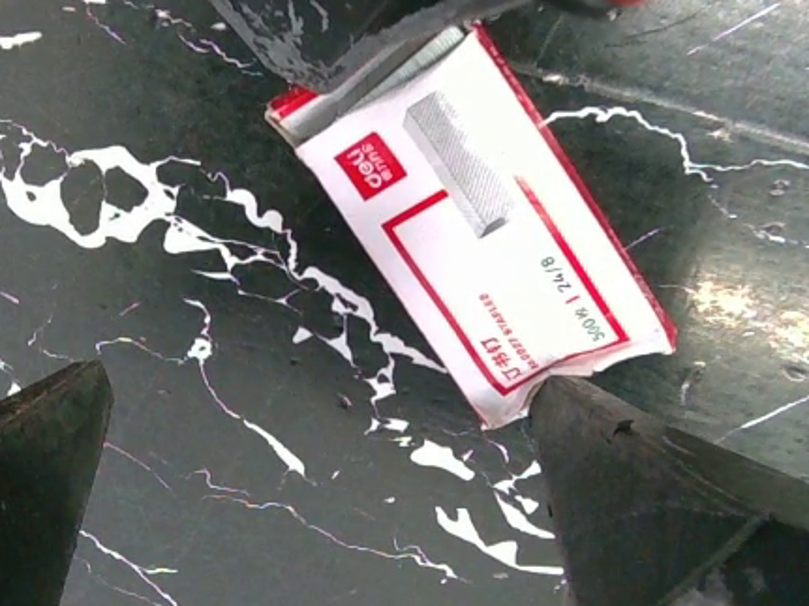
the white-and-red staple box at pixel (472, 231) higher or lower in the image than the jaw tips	Higher.
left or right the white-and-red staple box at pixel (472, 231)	Right.
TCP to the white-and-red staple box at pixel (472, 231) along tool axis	1.2 centimetres.
